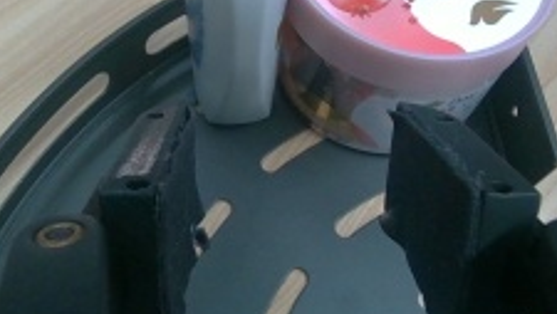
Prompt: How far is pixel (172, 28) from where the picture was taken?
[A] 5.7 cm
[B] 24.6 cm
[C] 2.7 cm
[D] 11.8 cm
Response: [B] 24.6 cm

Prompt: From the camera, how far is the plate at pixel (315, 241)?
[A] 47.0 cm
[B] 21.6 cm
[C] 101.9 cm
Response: [B] 21.6 cm

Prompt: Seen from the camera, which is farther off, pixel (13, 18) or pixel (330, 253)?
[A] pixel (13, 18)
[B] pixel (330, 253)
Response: [A] pixel (13, 18)

